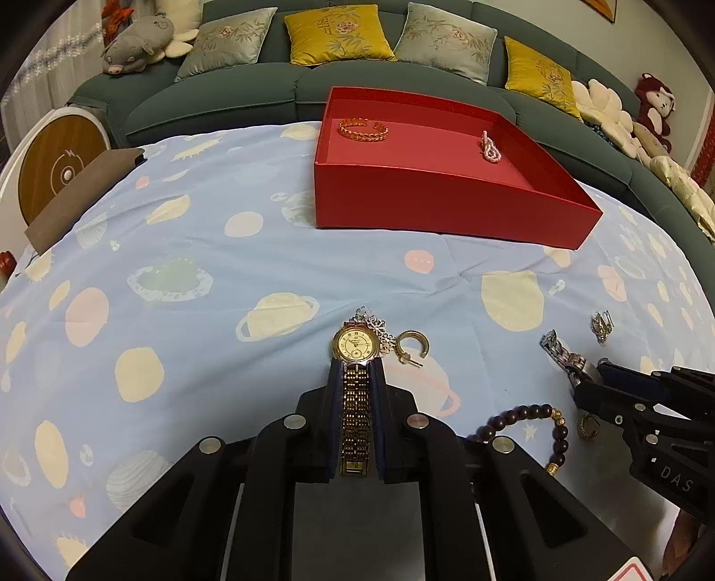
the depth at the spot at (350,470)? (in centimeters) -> The spot at (350,470) sits about 10.2 cm away.
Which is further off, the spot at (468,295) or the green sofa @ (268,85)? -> It's the green sofa @ (268,85).
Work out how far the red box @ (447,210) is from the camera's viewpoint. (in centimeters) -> Depth: 17.3 cm.
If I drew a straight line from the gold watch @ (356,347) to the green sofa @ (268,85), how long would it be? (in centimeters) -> 88.4 cm
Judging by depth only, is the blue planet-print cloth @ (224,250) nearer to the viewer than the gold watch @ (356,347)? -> No
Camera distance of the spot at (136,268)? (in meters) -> It's 0.155 m away.
